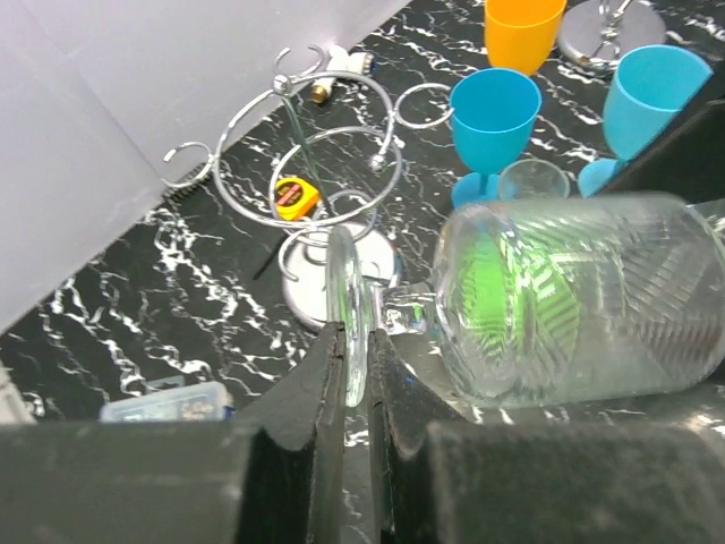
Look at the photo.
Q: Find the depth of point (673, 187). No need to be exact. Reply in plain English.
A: Point (673, 187) sits about 215 mm away.
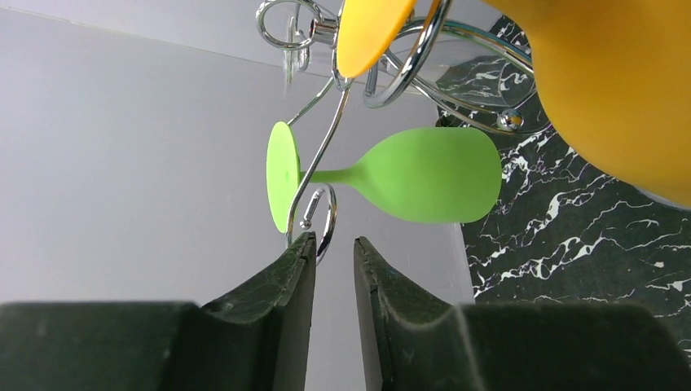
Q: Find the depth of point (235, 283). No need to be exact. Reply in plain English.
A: Point (235, 283) sits about 458 mm away.
